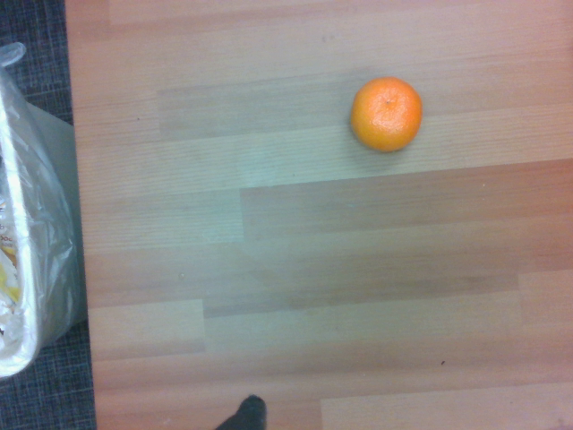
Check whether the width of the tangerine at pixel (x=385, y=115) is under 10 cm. yes
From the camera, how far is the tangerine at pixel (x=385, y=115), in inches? I'd estimate 15.6 in.
